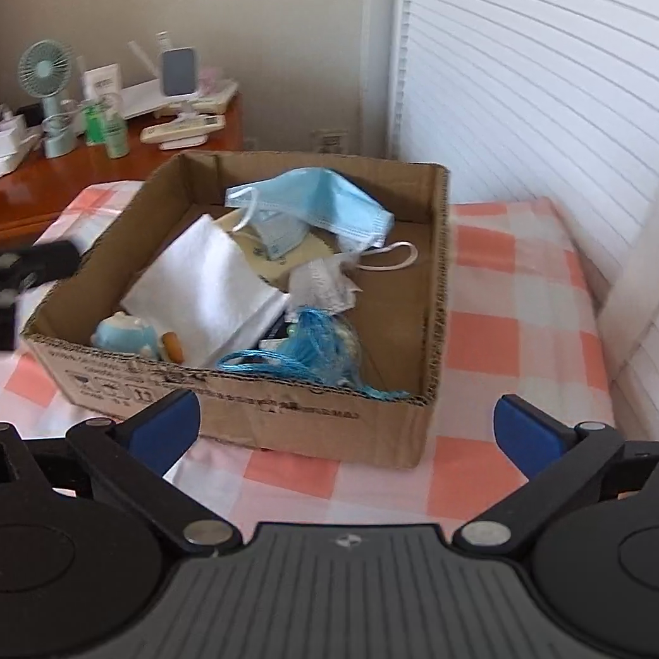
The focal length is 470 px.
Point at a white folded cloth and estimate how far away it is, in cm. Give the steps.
Position in the image: (207, 290)
Opposite edges: (174, 333), (247, 260)
Apparent size = sqrt((247 - 174)**2 + (333 - 260)**2) = 103 px
True size ~ 7.3 cm
Distance from the camera = focal length * true size / apparent size = 470 * 7.3 / 103 = 33.3 cm
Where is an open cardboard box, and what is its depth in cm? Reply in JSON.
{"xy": [264, 410], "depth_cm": 23.9}
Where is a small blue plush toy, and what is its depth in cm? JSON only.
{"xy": [128, 334], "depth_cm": 27.3}
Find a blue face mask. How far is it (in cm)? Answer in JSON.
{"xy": [320, 208], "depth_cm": 40.7}
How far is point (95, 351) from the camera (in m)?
0.236
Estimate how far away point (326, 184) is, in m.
0.405
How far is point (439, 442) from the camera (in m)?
0.283
